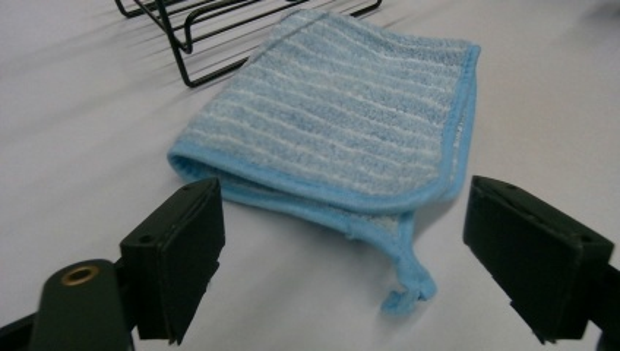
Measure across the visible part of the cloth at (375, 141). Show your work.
True size ≈ 15.3 cm
Edge pixels: (250, 60), (457, 195)
Size in pixels = √((457 - 250)² + (195 - 60)²) = 247 px
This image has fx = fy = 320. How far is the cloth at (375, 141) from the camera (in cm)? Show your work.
Depth = focal length · true size / size in pixels = 320 · 15.3 / 247 = 19.8 cm
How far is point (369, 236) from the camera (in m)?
0.140
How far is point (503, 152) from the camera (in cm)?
21.0
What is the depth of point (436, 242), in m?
0.170
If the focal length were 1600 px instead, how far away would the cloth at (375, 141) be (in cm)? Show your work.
Depth = focal length · true size / size in pixels = 1600 · 15.3 / 247 = 99.1 cm
